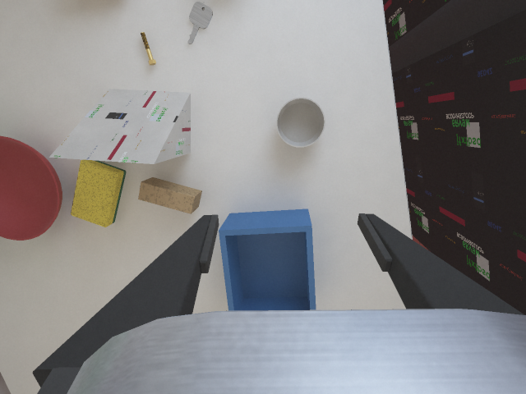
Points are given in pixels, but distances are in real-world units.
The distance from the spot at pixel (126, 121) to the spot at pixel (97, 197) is 14.2 cm.
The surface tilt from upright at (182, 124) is 0°.
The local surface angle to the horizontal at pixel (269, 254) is 0°.
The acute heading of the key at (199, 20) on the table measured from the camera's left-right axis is 61°.
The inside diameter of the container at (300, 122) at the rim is 6.1 cm.
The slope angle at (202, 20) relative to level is 0°.
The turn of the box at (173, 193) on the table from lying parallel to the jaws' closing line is 15°.
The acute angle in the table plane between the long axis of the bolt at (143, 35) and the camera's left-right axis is 74°.
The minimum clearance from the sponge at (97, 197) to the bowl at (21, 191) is 1.4 cm.
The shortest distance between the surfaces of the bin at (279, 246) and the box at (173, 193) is 4.9 cm.
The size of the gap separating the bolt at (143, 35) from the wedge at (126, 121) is 3.4 cm.
